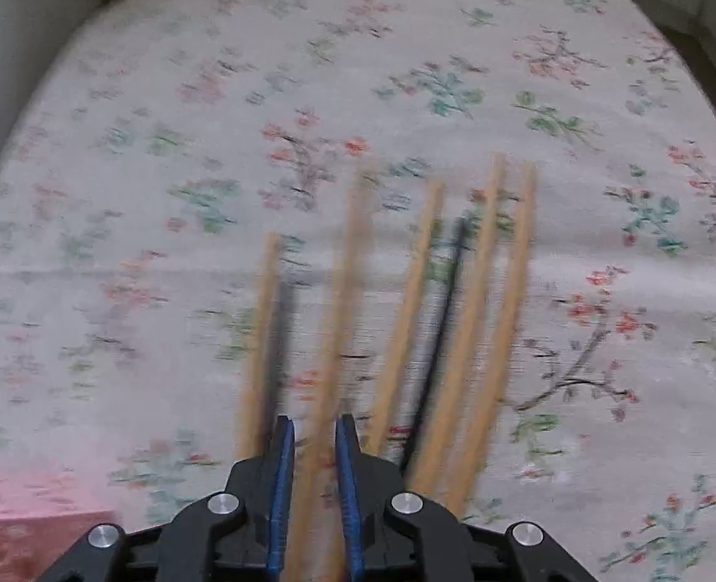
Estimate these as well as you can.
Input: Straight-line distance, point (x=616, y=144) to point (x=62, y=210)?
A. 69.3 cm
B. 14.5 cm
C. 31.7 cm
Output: C
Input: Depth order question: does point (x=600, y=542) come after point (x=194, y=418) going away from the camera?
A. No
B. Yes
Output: A
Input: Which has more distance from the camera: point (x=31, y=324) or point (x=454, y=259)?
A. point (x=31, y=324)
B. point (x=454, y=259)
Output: A
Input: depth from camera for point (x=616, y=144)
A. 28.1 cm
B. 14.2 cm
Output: B
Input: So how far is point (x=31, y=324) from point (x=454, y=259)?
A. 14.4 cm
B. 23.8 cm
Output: B
